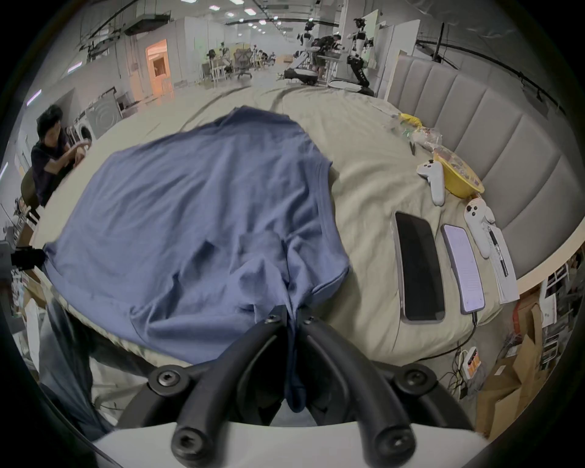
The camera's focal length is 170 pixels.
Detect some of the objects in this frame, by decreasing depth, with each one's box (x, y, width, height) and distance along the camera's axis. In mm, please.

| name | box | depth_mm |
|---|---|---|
| clear plastic bag | [408, 127, 34, 25] | 364 |
| white game controller | [417, 160, 28, 46] | 295 |
| black smartphone | [394, 211, 51, 112] | 172 |

